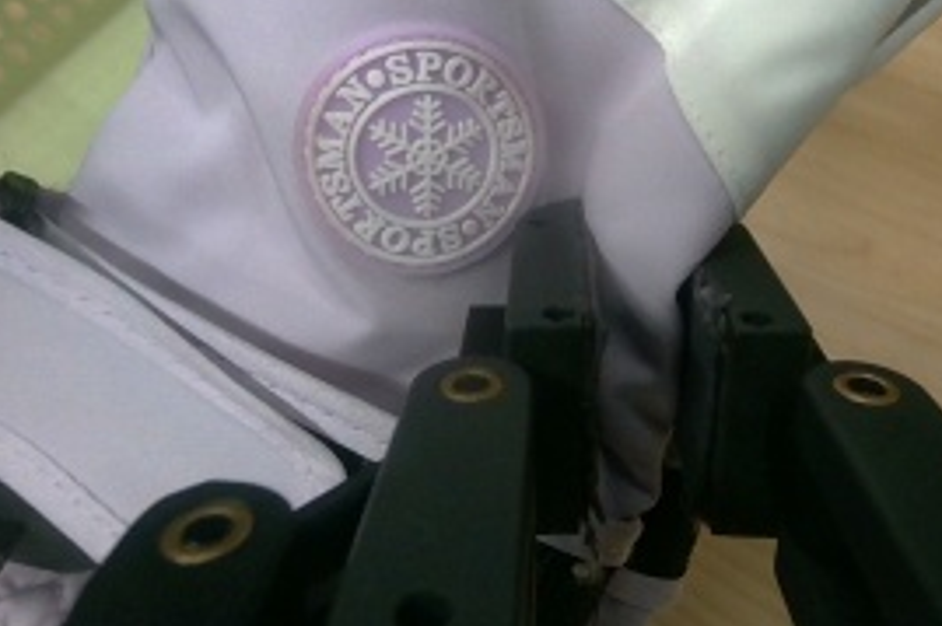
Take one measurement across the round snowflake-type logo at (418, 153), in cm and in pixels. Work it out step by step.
Real size ≈ 2.4 cm
Endpoints: (306, 153), (534, 153)
Apparent size = 534 - 306 = 228 px
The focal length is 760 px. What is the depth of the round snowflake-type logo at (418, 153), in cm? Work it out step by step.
Depth = focal length × real size / apparent size = 760 × 2.4 / 228 = 8.0 cm
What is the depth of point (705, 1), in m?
0.08
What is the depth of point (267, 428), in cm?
8.4
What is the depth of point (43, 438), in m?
0.08
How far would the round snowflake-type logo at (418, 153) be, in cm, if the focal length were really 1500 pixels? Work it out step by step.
Depth = focal length × real size / apparent size = 1500 × 2.4 / 228 = 15.8 cm
